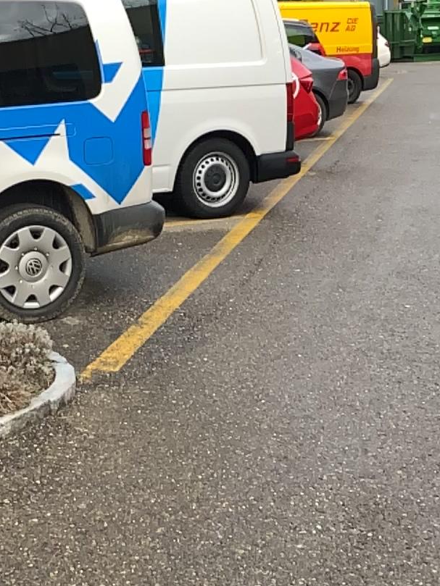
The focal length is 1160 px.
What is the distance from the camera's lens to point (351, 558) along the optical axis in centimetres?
339

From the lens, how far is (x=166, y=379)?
492 cm

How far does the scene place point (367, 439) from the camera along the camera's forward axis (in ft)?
14.0

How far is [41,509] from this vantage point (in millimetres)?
3725

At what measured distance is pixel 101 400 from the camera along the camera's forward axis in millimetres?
4704
